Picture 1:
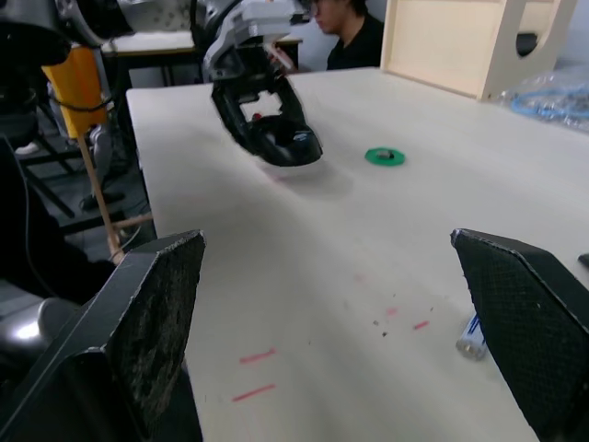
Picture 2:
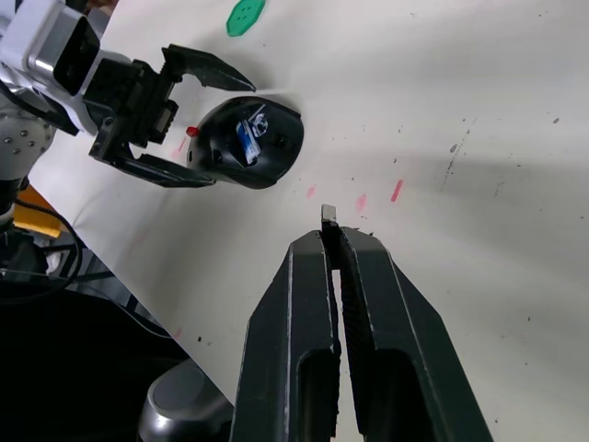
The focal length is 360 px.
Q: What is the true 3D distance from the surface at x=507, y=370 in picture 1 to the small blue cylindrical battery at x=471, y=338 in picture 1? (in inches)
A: 5.3 inches.
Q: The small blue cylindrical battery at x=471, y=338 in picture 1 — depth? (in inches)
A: 7.7 inches.
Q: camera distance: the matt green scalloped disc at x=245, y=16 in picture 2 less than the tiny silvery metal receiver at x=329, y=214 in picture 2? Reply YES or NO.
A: NO.
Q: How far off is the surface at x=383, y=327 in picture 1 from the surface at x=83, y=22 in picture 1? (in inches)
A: 15.0 inches.
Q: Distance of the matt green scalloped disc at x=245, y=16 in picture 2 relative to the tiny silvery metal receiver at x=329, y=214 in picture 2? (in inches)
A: 11.2 inches.
